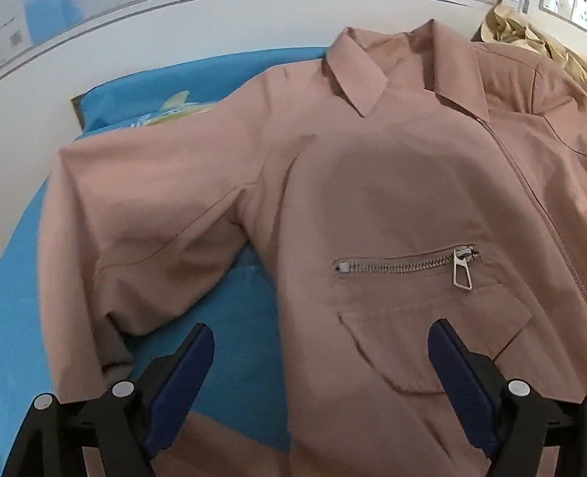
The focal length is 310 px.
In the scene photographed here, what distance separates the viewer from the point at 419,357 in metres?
0.131

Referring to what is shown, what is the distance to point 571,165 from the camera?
0.690 ft

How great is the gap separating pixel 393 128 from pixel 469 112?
0.122 metres

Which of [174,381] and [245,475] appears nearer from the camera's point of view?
[174,381]

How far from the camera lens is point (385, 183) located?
204 millimetres

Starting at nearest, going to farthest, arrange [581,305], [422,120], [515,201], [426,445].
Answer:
[426,445] → [581,305] → [515,201] → [422,120]

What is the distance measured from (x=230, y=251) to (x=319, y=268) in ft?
0.199

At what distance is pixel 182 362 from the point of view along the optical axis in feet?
0.268

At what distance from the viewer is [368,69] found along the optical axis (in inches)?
11.73

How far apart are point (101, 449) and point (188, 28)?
428 mm

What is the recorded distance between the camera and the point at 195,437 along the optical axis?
11.6cm

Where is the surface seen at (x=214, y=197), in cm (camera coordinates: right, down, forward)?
(-4.9, -2.5, 18.9)

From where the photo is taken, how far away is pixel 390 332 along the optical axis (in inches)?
5.50

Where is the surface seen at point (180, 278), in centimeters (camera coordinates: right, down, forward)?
(-6.6, 2.3, 17.1)

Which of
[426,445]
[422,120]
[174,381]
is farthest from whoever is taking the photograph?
[422,120]

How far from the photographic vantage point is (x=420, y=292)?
6.03 inches

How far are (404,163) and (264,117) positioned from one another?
0.369 feet

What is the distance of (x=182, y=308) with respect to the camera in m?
0.165

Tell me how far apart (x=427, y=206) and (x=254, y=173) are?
0.117 m

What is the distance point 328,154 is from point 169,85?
0.278 meters

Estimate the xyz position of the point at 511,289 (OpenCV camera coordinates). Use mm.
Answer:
(127, 30, 148)

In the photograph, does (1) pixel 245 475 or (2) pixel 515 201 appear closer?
(1) pixel 245 475

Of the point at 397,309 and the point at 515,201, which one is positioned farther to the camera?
the point at 515,201
